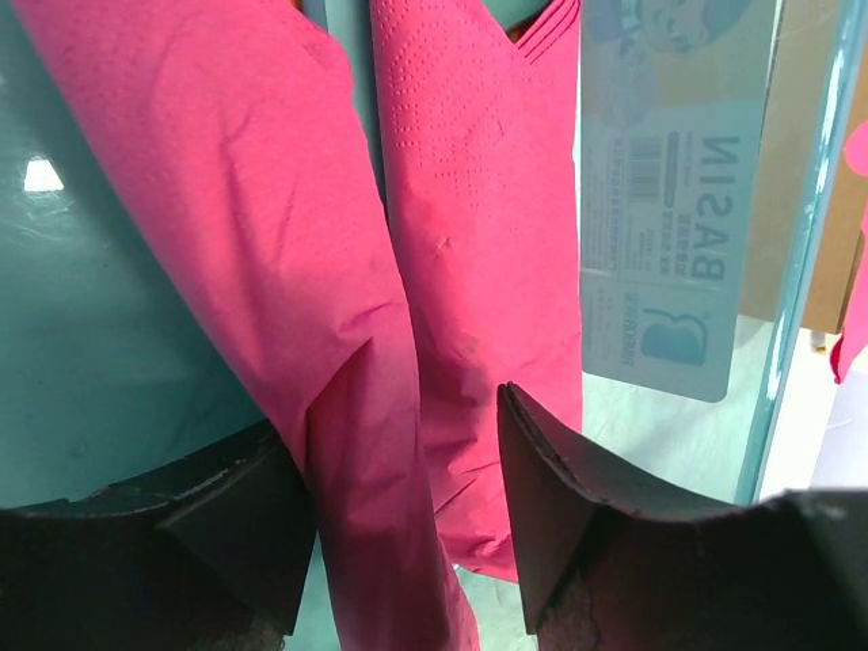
**Euclidean distance, fingertips → the napkin at (212, 105)?**
Approx. 9.0 centimeters.

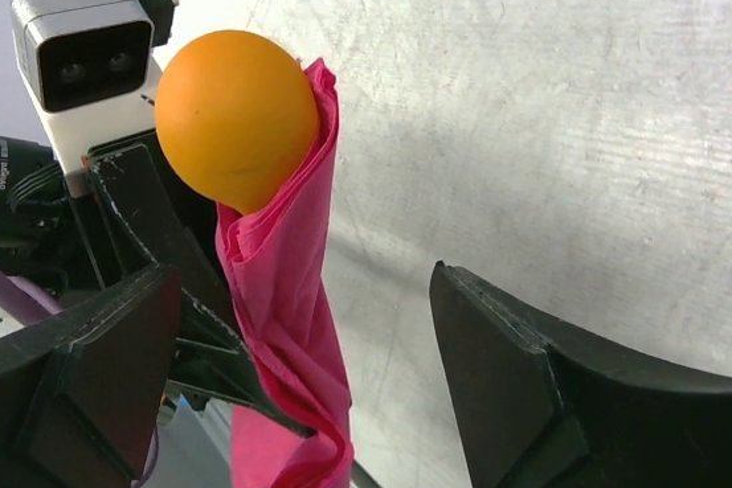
**Euclidean distance, fingertips → the magenta-pink paper napkin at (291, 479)?**
Approx. 6.8 centimeters.

